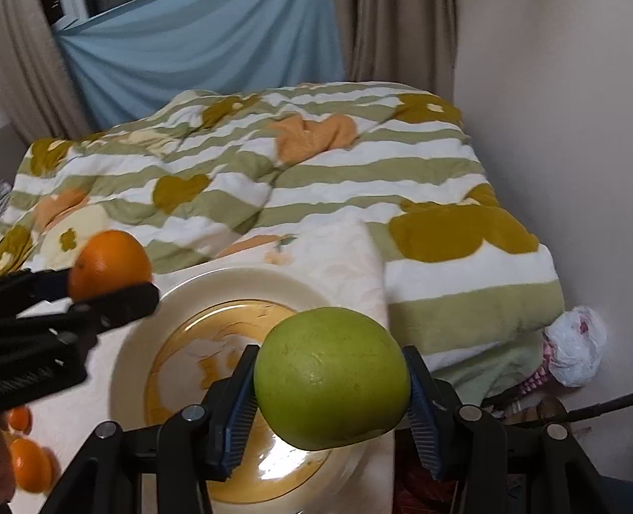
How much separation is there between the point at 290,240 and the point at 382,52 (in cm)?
109.2

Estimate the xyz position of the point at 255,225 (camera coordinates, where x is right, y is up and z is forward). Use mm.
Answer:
(-120, 63, 599)

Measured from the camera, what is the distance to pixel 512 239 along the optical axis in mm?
360

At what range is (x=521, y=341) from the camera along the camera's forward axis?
0.405 meters

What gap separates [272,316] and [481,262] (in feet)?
0.907

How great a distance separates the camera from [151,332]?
22.6 centimetres

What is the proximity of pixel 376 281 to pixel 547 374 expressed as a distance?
0.542 meters

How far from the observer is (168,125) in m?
0.933

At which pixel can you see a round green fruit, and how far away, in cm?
[331, 377], 8.1 cm

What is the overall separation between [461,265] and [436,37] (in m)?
1.003

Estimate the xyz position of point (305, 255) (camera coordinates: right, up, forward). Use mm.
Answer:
(-10, 1, 282)

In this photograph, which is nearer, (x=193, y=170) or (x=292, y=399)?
(x=292, y=399)

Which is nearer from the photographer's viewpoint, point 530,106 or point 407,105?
point 530,106

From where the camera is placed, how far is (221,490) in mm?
158

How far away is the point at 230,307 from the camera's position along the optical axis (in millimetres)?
249

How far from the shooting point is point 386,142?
0.699 metres

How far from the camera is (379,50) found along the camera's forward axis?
0.990 metres

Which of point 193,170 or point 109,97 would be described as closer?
point 193,170
